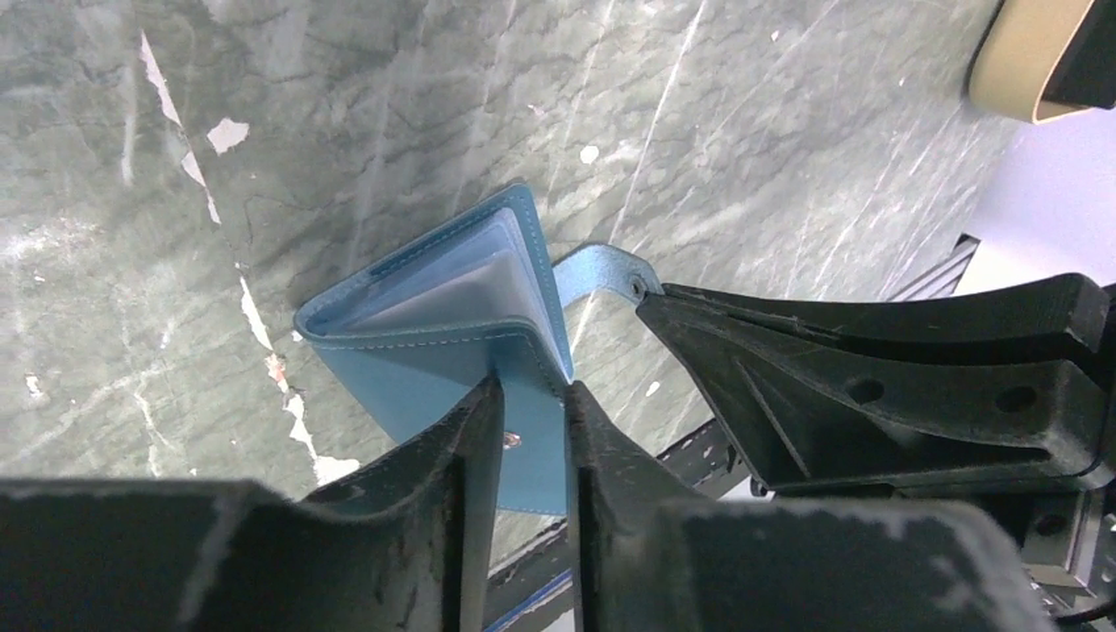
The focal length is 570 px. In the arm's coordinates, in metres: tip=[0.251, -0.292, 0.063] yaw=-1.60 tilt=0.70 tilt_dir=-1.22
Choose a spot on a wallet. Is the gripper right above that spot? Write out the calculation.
Wallet: pixel (444, 316)
Going straight down, the gripper lands at: (525, 378)
Gap right in the image ≈ -0.009 m
Gap up in the image ≈ 0.010 m
Image right, in the arm's axes = (cos(yaw), sin(yaw)) = (cos(-1.60), sin(-1.60)) = (-0.029, -1.000)
Image up, in the arm's axes = (-sin(yaw), cos(yaw)) = (1.000, -0.029)
Move = gap right × image right + gap up × image up = -0.009 × (-0.029, -1.000) + 0.010 × (1.000, -0.029) = (0.010, 0.009) m
Target = tip + move = (0.251, -0.292) + (0.010, 0.009) = (0.261, -0.283) m
Length of the move = √(0.010² + 0.009²) = 0.013 m
Lined up (within 0.02 m)? 0.013 < 0.02, so yes
